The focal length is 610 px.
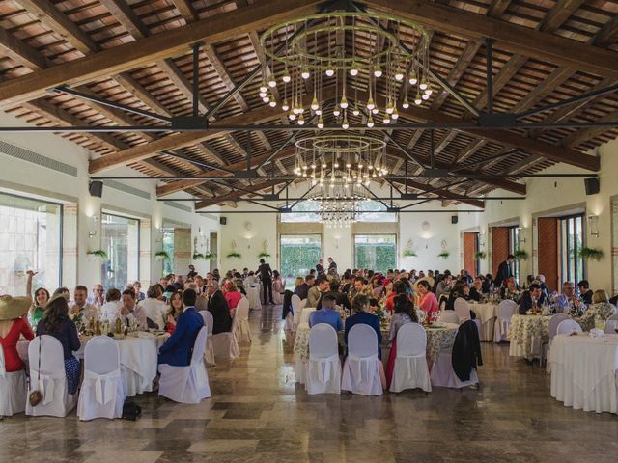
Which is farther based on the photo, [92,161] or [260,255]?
[260,255]

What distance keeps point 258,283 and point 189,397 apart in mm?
13295

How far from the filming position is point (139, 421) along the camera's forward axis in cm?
584

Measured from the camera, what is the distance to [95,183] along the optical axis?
1261 centimetres

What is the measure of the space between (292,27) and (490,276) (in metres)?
9.11

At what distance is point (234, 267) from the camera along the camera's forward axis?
26.1 m

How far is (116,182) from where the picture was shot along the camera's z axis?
1409 centimetres

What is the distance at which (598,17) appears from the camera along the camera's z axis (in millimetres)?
7012

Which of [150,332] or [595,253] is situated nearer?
[150,332]

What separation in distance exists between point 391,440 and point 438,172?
8.74 meters

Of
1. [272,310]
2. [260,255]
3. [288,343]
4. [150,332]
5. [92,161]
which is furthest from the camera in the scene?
[260,255]

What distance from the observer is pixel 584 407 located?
20.0ft

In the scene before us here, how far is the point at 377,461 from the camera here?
4.69m

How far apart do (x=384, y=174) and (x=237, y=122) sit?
326 cm

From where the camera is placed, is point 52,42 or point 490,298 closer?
point 52,42

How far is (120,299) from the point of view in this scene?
28.5 ft

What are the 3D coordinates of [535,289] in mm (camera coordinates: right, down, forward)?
(3366, 868, 9109)

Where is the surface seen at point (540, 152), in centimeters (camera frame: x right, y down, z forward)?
(463, -157, 1226)

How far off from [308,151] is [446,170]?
22.4ft

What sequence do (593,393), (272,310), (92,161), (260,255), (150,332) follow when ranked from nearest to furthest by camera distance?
(593,393)
(150,332)
(92,161)
(272,310)
(260,255)

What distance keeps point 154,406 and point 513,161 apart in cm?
1238

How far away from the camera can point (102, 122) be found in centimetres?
1128

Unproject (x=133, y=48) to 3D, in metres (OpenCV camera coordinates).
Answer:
(-2.18, -2.28, 7.64)
